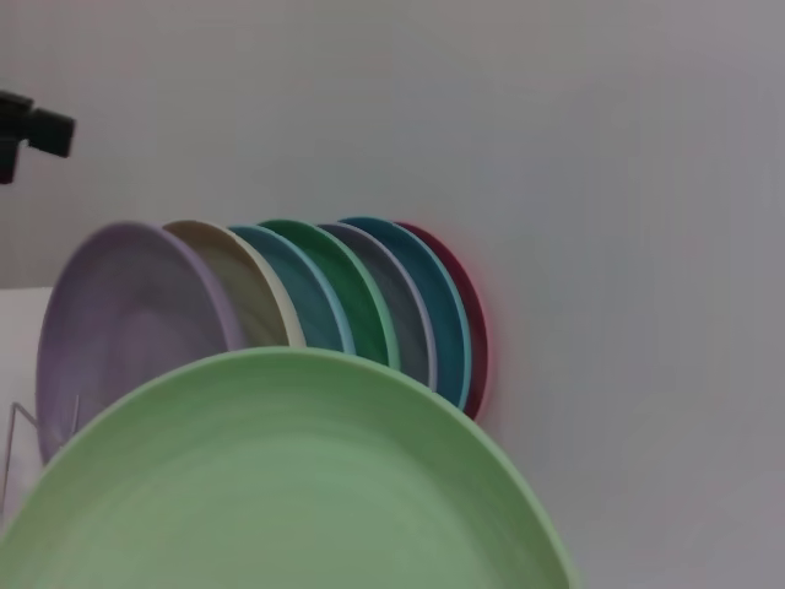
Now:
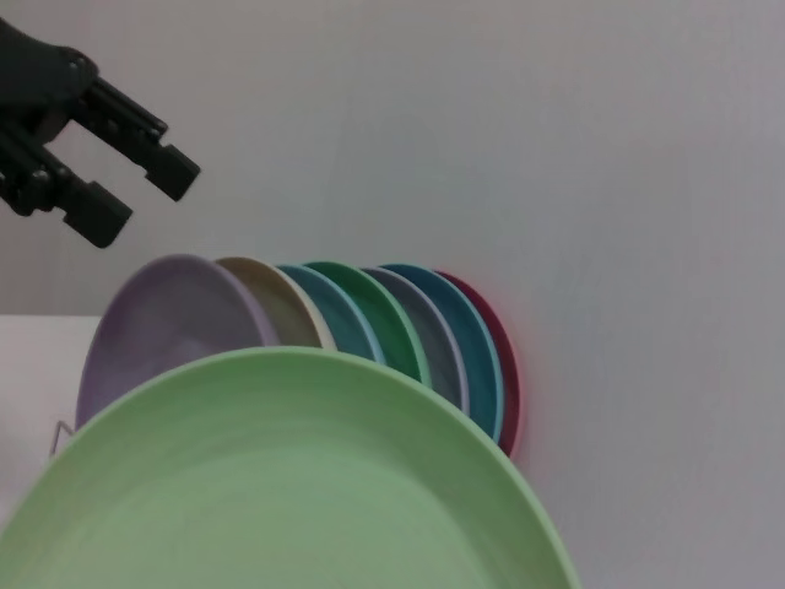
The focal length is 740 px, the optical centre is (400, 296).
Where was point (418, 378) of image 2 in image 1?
[382, 333]
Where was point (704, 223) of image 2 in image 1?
[661, 157]
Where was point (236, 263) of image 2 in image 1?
[184, 227]
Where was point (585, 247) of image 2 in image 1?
[544, 188]
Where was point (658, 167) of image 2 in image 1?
[612, 101]
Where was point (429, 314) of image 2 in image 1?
[391, 267]
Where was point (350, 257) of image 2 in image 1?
[309, 212]
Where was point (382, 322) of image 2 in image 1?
[341, 278]
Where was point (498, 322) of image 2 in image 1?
[462, 270]
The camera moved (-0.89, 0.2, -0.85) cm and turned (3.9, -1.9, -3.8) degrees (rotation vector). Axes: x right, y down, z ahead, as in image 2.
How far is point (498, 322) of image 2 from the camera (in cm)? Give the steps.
Match in image 1: (462, 270)
Lens distortion: small
With the camera's turn undone = (462, 270) rotated by (-3.9, 1.9, 3.8) degrees = (487, 325)
Disparity in x = 487 - 498 = -11 px
Pixels from centre = 487 - 400 = 87 px
Depth = (focal length * move right - pixels from centre * move ahead) / disparity = (740 * (-0.89) - 87 * (-0.85)) / (-11) = (-658.6 - (-73.95)) / (-11) = -584.65 / (-11) = 53.1 cm
